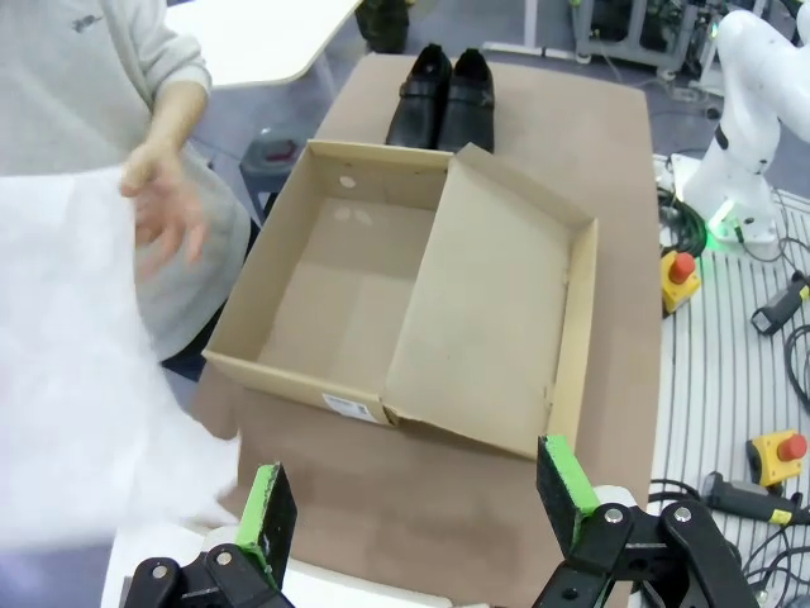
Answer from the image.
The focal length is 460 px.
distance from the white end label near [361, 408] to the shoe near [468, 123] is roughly 46.6 cm
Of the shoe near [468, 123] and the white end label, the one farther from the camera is the shoe.
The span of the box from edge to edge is 43.5 cm.
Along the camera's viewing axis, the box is 60.0 cm out.
